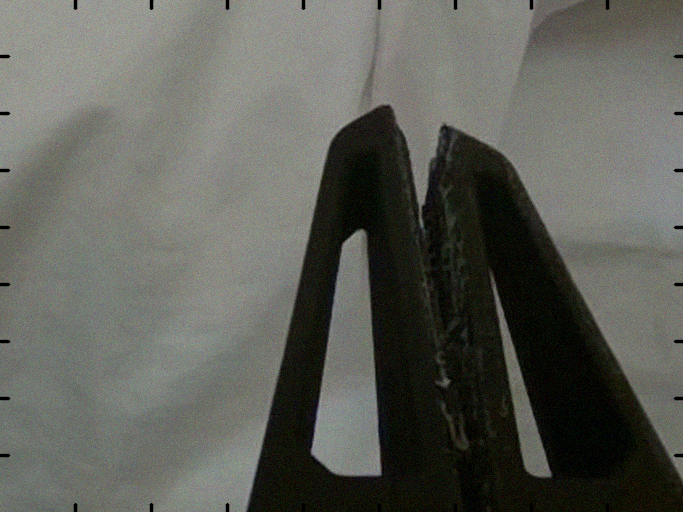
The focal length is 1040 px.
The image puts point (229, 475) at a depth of 28.8 cm.
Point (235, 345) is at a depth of 27.2 cm.
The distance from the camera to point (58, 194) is 25.9 cm.
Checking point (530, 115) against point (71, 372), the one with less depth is point (71, 372).
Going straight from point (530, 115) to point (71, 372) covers 16.3 cm.
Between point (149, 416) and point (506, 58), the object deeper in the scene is point (149, 416).
